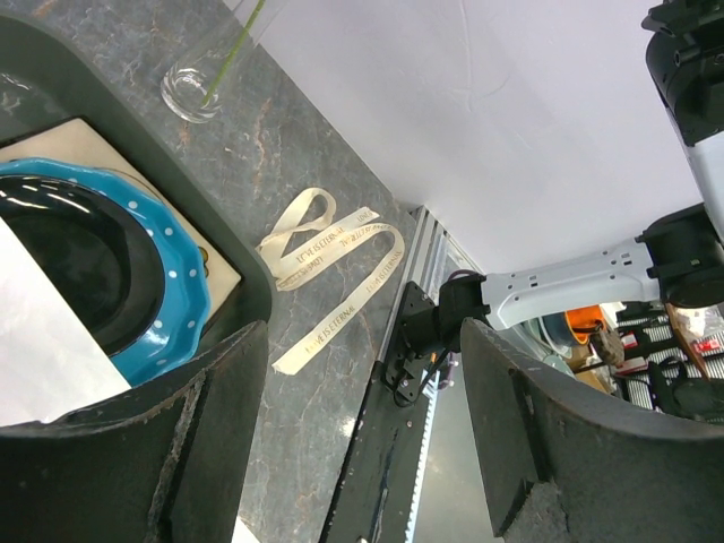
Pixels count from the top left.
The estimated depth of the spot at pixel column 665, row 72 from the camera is 12.2 in.
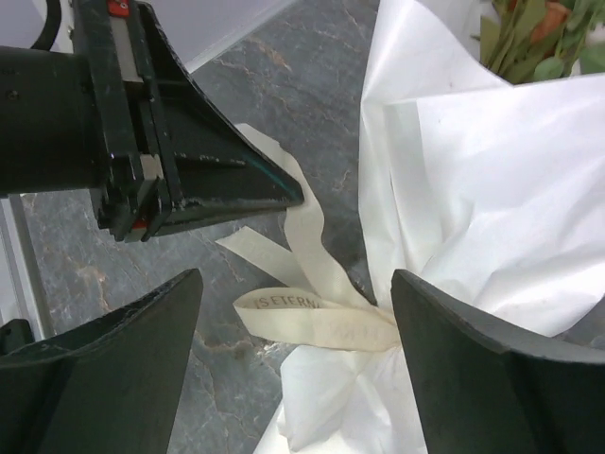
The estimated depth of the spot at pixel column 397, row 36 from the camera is 8.9 in.
